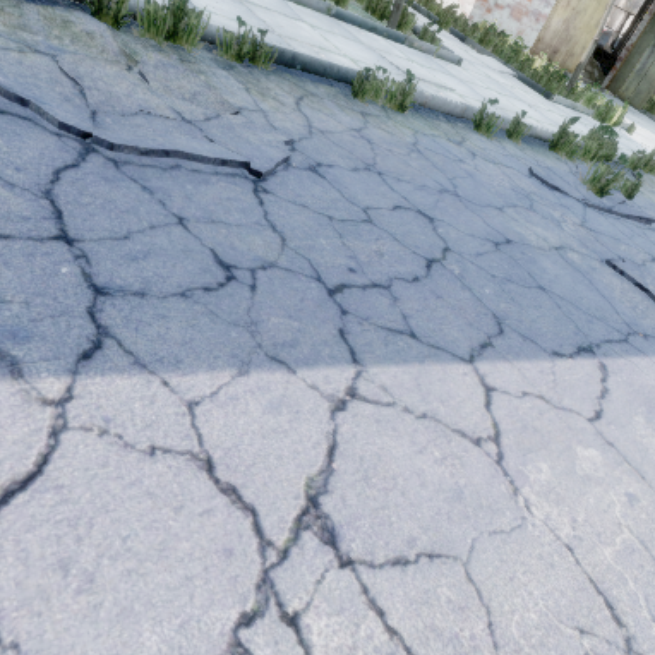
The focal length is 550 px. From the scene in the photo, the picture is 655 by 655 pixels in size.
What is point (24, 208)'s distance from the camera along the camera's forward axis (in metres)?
2.26

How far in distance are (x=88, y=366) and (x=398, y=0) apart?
10.5 meters

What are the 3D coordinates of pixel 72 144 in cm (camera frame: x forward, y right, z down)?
(280, -118, -83)

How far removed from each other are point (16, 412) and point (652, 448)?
8.95 feet

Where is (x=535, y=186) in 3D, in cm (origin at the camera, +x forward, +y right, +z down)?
(592, 221, -145)

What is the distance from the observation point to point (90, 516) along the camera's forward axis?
1340 millimetres

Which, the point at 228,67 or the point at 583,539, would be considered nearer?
the point at 583,539

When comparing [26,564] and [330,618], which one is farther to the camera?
[330,618]

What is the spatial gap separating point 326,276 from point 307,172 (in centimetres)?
122

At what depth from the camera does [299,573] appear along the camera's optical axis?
1.40m

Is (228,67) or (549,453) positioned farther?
(228,67)

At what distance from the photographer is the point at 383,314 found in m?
2.65

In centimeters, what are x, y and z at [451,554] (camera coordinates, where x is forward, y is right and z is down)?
(163, 39, 72)

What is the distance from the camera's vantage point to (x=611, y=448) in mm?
2467

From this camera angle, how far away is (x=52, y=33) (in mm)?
3781

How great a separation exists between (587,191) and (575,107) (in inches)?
304

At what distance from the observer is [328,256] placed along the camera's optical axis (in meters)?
2.90

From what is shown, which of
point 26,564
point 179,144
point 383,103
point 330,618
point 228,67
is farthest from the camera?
point 383,103

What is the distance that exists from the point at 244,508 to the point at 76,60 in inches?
124

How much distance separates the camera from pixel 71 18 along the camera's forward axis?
397 centimetres

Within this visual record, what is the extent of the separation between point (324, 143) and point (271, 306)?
230 centimetres

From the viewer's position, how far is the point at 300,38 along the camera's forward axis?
22.3ft

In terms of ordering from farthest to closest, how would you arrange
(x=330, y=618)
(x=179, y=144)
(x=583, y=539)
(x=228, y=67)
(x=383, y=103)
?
1. (x=383, y=103)
2. (x=228, y=67)
3. (x=179, y=144)
4. (x=583, y=539)
5. (x=330, y=618)
